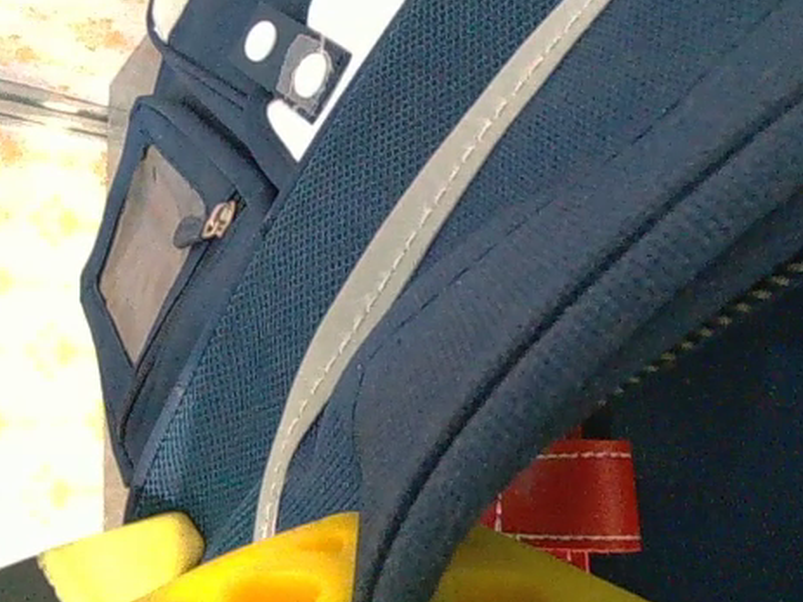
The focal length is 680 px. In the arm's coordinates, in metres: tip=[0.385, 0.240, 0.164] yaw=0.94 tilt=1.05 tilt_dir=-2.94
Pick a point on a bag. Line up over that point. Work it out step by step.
Bag: at (543, 271)
Where the gripper would land: (489, 522)
Offset right in the picture ≈ 0.038 m
Offset up in the picture ≈ 0.030 m
Picture right, in the arm's axes = (cos(yaw), sin(yaw)) = (cos(0.94), sin(0.94)) = (0.590, 0.808)
Picture up, in the arm's axes = (-sin(yaw), cos(yaw)) = (-0.808, 0.590)
Move = offset right · picture right + offset up · picture up = 0.038 · (0.590, 0.808) + 0.030 · (-0.808, 0.590) = (-0.002, 0.048) m
New position = tip + move = (0.385, 0.240) + (-0.002, 0.048) = (0.383, 0.288) m
Length of the move = √((-0.002)² + 0.048²) = 0.048 m
Lined up to begin with (within 0.02 m)? 0.048 ≥ 0.02, so no
